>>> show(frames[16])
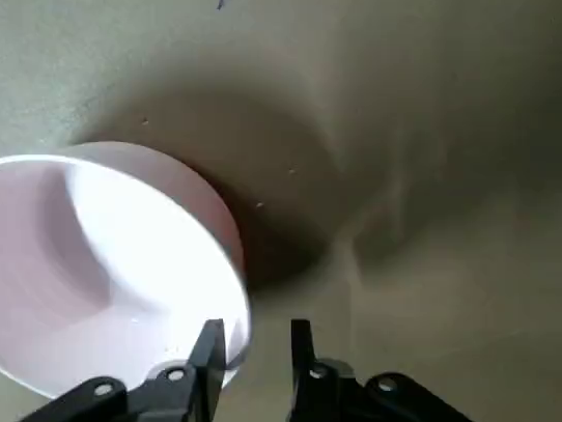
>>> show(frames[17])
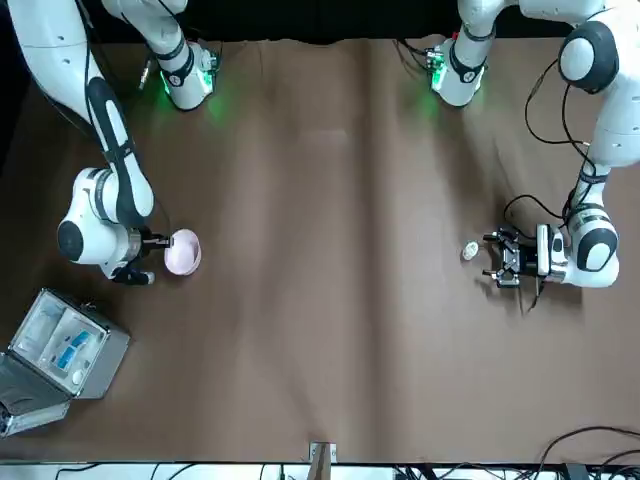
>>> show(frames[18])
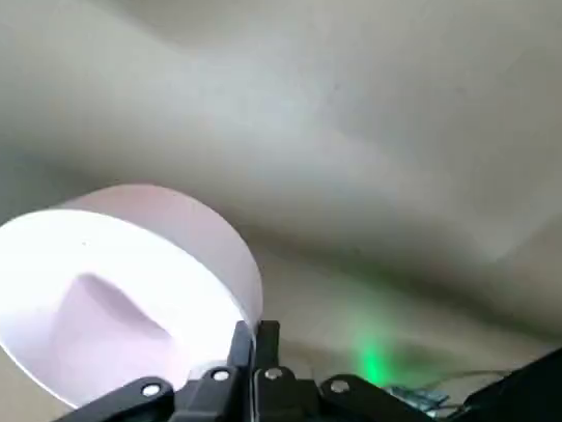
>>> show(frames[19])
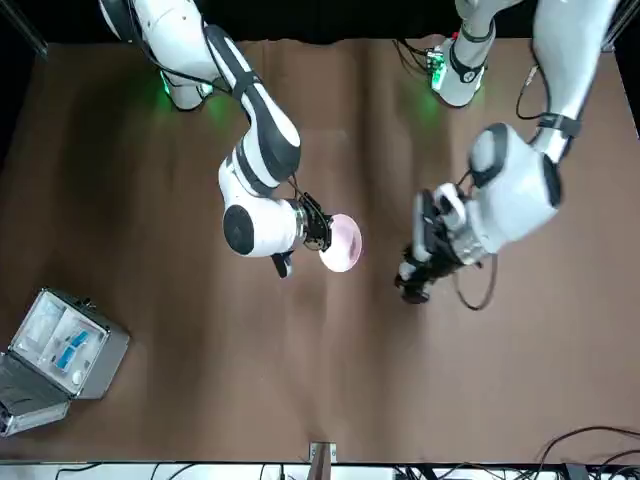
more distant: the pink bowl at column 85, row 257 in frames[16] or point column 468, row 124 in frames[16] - The pink bowl at column 85, row 257 in frames[16]
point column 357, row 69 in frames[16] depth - 13.8 centimeters
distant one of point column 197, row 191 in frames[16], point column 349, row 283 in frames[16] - Point column 349, row 283 in frames[16]
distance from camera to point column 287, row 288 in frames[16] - 18.9 centimeters
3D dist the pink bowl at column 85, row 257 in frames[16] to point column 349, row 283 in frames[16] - 11.8 centimeters
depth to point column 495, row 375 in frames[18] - 75.6 centimeters
